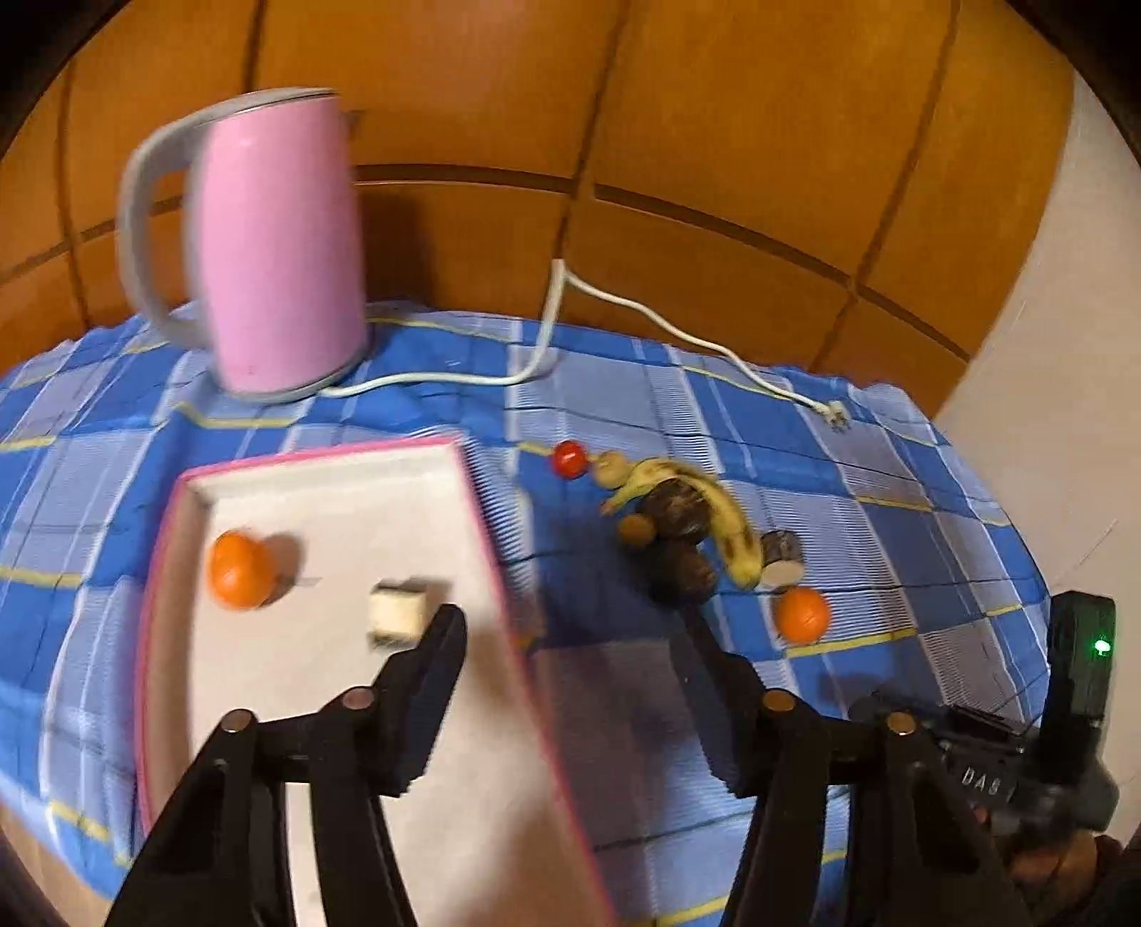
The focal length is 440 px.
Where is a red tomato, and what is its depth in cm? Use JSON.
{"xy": [568, 458], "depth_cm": 29.2}
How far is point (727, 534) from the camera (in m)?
0.283
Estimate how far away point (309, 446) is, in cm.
26.5
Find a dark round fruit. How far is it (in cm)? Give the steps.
Pixel: (675, 506)
Edges: (655, 486), (702, 539)
Apparent span = sqrt((702 - 655)^2 + (539 - 486)^2) = 71 px
Real span ≈ 4.6 cm
Distance = focal length * real span / apparent span = 440 * 4.6 / 71 = 28.5 cm
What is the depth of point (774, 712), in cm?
7.1
